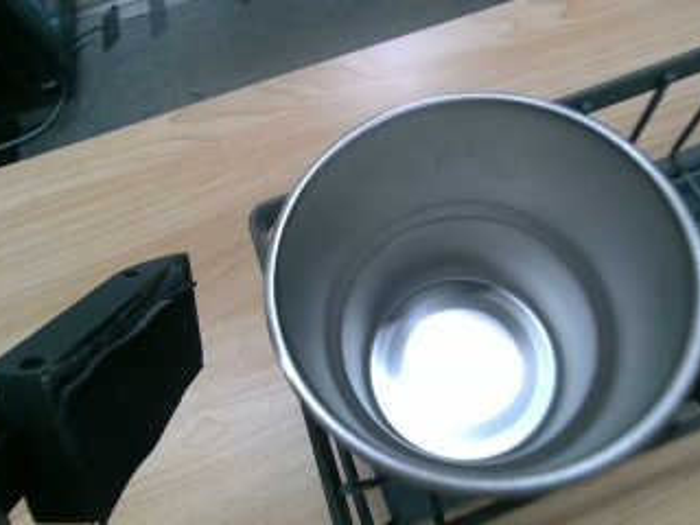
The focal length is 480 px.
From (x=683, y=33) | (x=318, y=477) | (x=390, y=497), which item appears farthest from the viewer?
(x=683, y=33)

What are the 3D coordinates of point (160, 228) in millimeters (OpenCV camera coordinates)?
(-101, -18, 263)

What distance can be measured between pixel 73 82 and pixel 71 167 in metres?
1.212

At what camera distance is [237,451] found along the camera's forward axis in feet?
0.681

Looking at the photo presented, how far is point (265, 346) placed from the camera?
0.225 meters

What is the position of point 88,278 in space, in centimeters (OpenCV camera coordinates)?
(-13.6, 0.9, 25.7)

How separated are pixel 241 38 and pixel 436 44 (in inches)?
44.41

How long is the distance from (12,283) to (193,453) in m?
0.144

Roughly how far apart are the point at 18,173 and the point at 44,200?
3.1 cm

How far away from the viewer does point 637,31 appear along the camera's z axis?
26.6cm

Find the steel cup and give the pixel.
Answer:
[486, 289]

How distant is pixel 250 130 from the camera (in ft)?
0.923

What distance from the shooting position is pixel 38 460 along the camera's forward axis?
61 millimetres

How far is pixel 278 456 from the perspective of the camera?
20.4 centimetres

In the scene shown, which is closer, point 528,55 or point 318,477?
point 318,477

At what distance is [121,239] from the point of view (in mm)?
265

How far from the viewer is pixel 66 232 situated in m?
0.273

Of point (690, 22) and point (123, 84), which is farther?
point (123, 84)
